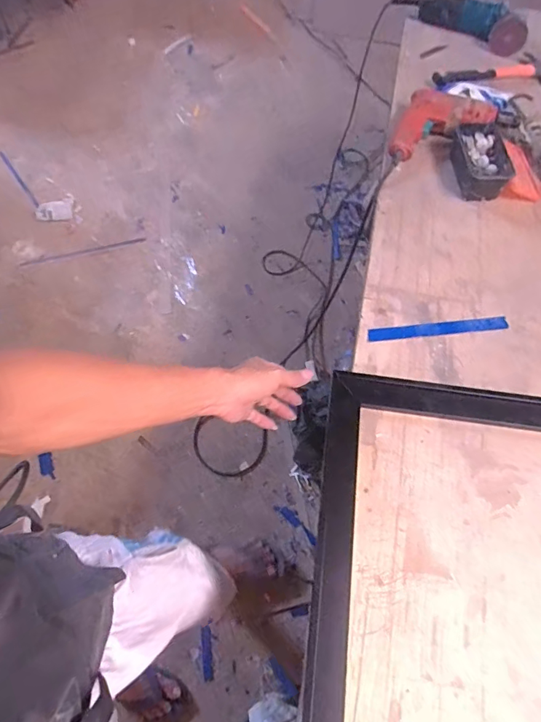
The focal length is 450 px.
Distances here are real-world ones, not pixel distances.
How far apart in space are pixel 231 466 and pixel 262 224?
938 mm

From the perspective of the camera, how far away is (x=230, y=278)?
5.453 feet

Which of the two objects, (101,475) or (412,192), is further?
(101,475)

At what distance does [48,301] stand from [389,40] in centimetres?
165.1

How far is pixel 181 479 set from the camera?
1.367 meters

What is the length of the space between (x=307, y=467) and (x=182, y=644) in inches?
22.55

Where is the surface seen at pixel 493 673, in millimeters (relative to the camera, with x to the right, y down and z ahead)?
(252, 352, 512)

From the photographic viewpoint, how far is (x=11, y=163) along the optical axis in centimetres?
184.6

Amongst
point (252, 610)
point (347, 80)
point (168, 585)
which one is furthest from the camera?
point (347, 80)

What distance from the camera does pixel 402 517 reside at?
581 mm

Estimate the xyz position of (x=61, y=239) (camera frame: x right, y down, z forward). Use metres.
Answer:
(-0.806, -0.468, 1.747)

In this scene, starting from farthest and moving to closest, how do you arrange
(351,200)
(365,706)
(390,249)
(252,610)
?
(351,200), (252,610), (390,249), (365,706)

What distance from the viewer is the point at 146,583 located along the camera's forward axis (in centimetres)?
56.5

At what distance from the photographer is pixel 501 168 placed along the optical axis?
2.599 ft

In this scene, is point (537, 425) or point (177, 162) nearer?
point (537, 425)

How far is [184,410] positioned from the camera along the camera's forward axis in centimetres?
48.7

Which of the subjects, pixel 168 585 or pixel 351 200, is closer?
pixel 168 585

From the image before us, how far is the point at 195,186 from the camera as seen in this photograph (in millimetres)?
1844

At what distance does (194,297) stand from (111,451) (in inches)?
23.72

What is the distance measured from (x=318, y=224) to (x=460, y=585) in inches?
56.21

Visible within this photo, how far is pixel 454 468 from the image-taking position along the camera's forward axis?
23.95 inches

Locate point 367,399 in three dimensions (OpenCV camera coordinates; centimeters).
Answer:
(13.7, 5.4, 64.3)

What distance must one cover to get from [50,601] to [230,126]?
202.0 centimetres
